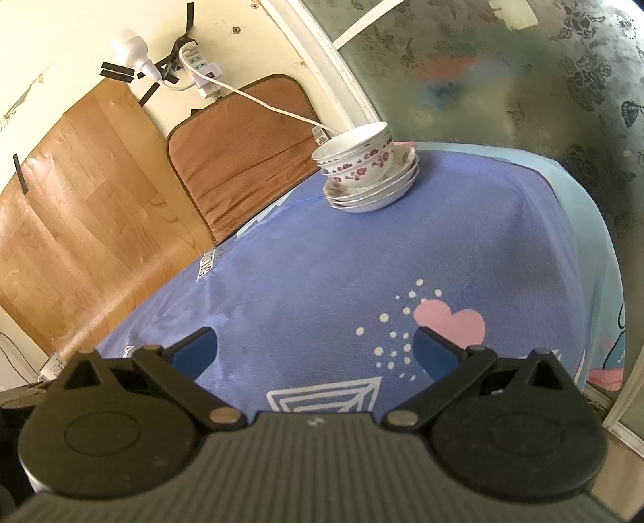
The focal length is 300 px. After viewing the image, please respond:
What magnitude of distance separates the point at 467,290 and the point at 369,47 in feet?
1.960

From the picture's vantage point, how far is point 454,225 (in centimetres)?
23.3

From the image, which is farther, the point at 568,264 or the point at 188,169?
the point at 188,169

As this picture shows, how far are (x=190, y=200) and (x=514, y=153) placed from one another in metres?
0.685

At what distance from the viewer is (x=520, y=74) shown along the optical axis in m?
0.298

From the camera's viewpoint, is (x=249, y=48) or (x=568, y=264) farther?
(x=249, y=48)

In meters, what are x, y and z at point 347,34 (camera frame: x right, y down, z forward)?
(0.079, -0.515, 0.550)

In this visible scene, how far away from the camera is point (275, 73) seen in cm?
68.3

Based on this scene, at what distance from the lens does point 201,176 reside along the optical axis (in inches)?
26.82

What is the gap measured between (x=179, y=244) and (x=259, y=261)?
43.9cm

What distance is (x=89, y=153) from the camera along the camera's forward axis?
56.9 cm

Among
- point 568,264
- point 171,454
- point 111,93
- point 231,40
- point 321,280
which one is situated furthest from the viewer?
point 231,40

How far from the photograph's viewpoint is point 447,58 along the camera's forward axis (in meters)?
0.396

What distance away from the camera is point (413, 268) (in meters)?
0.226

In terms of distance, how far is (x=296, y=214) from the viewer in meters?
0.443

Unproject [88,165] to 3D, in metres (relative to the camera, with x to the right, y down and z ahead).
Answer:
(-0.572, -0.232, 0.577)

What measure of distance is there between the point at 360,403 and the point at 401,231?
0.524 feet
